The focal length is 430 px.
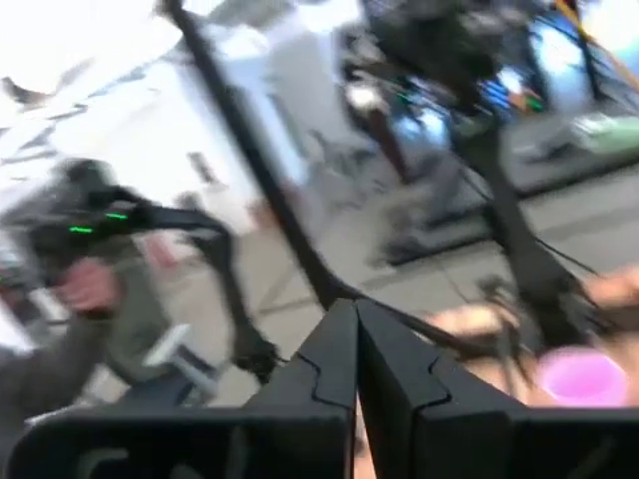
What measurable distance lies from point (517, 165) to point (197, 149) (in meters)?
4.866

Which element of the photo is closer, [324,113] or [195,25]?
[195,25]

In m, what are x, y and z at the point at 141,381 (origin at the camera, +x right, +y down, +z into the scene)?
(-0.850, 0.678, 2.058)

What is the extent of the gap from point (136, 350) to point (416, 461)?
86.07 inches

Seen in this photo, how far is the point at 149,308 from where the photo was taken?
195.8 cm

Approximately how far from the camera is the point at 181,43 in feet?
2.136

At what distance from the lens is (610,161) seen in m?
1.033

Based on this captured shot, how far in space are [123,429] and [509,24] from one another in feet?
1.481

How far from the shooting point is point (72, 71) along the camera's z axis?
15.546 feet

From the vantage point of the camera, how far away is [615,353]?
2.221ft

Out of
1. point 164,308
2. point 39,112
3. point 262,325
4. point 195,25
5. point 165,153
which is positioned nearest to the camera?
point 195,25

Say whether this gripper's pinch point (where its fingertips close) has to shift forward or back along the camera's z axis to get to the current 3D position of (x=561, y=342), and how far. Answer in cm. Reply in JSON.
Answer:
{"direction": "forward", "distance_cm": 62.0}

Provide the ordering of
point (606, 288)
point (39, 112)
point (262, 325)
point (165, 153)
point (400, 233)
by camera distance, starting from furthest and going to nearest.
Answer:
point (165, 153) > point (39, 112) > point (262, 325) > point (400, 233) > point (606, 288)

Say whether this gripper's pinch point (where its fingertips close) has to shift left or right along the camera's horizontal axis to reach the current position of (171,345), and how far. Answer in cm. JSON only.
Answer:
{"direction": "left", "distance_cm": 59.8}

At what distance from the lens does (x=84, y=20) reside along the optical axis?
4125 mm

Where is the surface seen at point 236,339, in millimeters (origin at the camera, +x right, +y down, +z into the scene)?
(-181, 219, 943)

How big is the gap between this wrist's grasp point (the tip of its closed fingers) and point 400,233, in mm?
1239

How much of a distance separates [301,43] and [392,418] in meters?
5.811

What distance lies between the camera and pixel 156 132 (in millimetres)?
5367

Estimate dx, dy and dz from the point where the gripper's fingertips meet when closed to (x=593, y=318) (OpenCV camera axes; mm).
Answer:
(455, 116, 623)

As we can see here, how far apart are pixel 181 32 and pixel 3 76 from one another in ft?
15.857

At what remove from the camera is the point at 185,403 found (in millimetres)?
1832

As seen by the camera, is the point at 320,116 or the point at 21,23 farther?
the point at 320,116

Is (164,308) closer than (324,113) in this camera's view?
Yes

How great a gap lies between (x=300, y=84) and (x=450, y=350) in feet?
16.861

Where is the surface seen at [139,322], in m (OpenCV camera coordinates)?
(-0.822, 0.380, 1.966)

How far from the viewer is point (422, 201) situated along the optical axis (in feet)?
4.796
